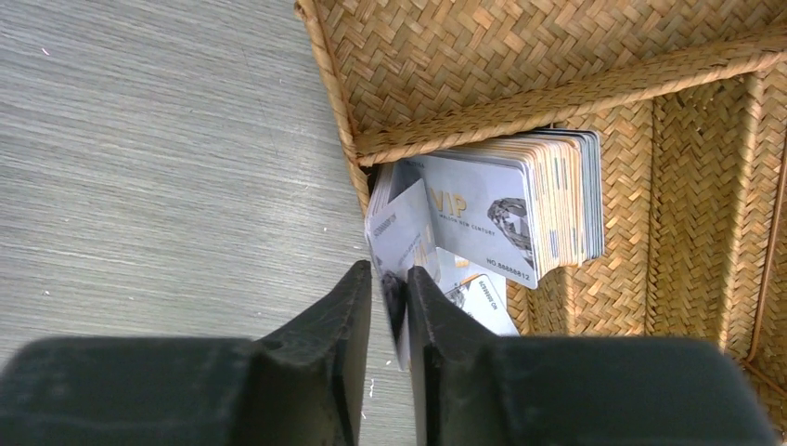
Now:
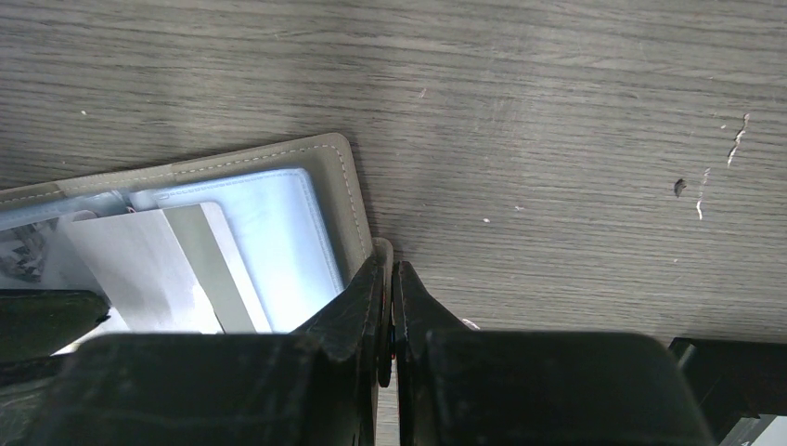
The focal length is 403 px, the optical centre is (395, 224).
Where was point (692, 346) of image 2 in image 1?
out of view
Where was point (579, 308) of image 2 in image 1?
out of view
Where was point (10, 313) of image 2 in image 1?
moved
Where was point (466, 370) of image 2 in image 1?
on the gripper
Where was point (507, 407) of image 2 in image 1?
on the gripper
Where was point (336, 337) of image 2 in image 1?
on the gripper
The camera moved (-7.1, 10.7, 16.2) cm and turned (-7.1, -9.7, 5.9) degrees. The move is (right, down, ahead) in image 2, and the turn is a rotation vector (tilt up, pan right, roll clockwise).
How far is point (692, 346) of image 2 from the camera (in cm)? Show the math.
Same point in image 1: out of view, so can't triangulate
Estimated depth ≈ 17.5 cm
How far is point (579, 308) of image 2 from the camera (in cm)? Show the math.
Same point in image 1: out of view, so can't triangulate
Estimated depth ≈ 16.9 cm
